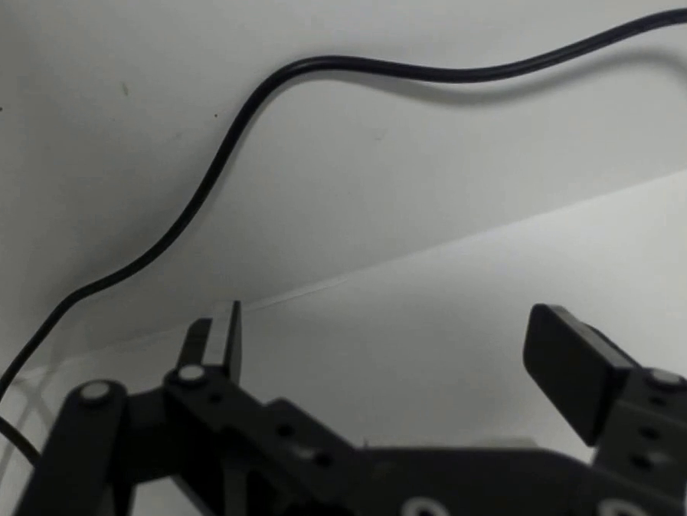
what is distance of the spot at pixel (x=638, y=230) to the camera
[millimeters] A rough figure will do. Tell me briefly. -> About 363mm.
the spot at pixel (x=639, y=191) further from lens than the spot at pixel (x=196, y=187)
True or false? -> True.
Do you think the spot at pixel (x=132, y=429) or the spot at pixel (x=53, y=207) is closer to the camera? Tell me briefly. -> I'd say the spot at pixel (x=132, y=429).
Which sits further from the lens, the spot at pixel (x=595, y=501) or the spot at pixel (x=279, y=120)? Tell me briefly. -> The spot at pixel (x=279, y=120) is more distant.
